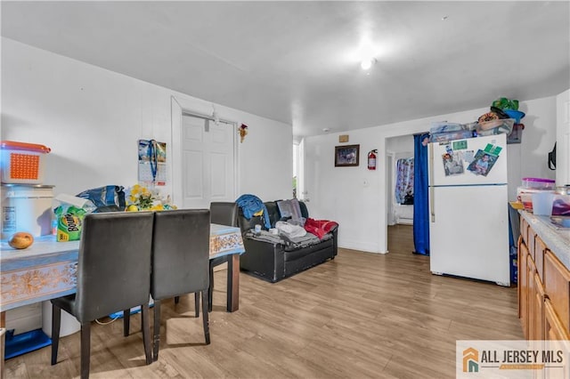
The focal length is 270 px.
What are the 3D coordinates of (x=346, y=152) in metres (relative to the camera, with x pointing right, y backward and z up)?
(1.19, -5.15, 0.71)

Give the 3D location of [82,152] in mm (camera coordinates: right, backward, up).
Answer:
(-1838, -2424, 335)

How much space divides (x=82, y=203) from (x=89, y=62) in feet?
4.80

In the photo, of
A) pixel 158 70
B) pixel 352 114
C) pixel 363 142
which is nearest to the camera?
pixel 158 70

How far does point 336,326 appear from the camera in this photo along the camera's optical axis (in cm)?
215

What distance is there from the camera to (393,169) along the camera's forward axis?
26.5 feet

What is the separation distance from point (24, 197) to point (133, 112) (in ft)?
4.45

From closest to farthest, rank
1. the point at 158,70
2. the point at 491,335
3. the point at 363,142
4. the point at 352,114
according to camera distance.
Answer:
the point at 491,335, the point at 158,70, the point at 352,114, the point at 363,142

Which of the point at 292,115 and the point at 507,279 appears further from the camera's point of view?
the point at 292,115

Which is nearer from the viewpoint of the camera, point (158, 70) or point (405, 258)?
point (158, 70)

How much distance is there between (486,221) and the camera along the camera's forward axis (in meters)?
3.11

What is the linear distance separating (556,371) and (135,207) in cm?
233

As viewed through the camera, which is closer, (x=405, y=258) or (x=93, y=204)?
(x=93, y=204)

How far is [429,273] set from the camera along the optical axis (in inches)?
139

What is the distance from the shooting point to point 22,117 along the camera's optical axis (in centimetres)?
211

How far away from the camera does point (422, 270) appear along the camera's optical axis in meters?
3.70

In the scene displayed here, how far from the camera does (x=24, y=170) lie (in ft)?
5.94

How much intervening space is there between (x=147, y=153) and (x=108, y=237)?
1598mm

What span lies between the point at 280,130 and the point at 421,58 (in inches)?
106

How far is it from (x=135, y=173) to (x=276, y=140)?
2410 mm

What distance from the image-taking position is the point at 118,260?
60.7 inches

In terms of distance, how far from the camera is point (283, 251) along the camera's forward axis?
330cm

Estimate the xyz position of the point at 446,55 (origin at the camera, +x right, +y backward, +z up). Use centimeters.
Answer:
(137, -227, 114)
